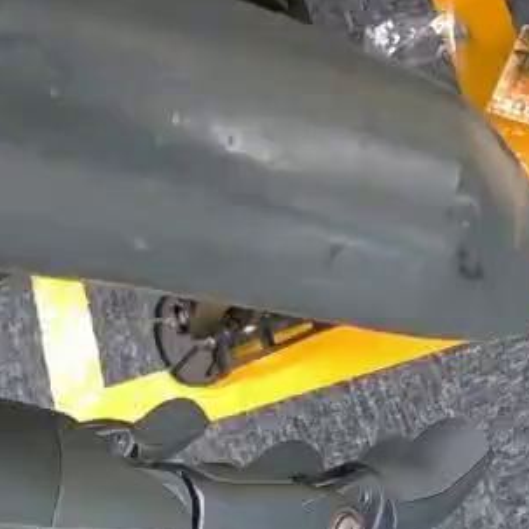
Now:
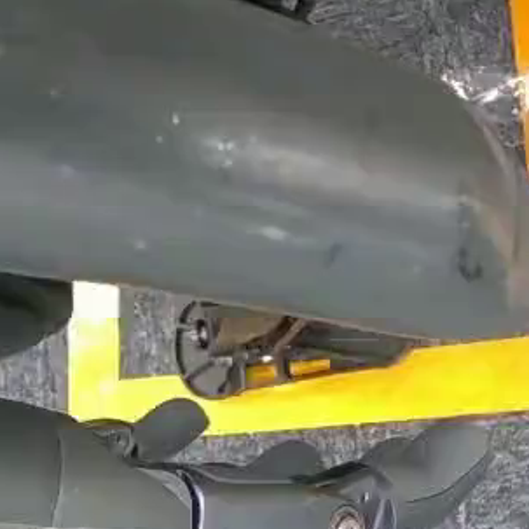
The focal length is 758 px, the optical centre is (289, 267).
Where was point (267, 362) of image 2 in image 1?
[250, 334]
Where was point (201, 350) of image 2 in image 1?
[183, 335]
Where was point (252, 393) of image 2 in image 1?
[239, 371]
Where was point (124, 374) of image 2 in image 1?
[109, 381]
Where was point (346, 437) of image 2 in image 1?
[341, 393]
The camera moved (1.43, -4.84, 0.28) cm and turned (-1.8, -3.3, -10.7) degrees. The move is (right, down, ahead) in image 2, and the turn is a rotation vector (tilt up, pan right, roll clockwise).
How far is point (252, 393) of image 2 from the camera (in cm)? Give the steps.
Same point in image 1: (239, 371)
Lens distortion: small
Corrected for the turn = (239, 371) rotated by (1.8, 3.3, 10.7) degrees = (266, 340)
Disparity in y = 340 - 393 = -53 px
Pixels from centre = 340 - 267 = 73 px
Depth = (focal length * move down - pixels from centre * move ahead) / disparity = (758 * (-4.84) - 73 * 0.28) / (-53) = (-3668.72 - 20.44) / (-53) = -3689.16 / (-53) = 69.6 cm
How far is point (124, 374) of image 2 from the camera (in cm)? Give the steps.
Same point in image 1: (109, 381)
Lens distortion: small
Corrected for the turn = (109, 381) rotated by (1.8, 3.3, 10.7) degrees = (139, 325)
Disparity in y = 325 - 374 = -49 px
Pixels from centre = 325 - 267 = 58 px
Depth = (focal length * move down - pixels from centre * move ahead) / disparity = (758 * (-4.84) - 58 * 0.28) / (-49) = (-3668.72 - 16.24) / (-49) = -3684.96 / (-49) = 75.2 cm
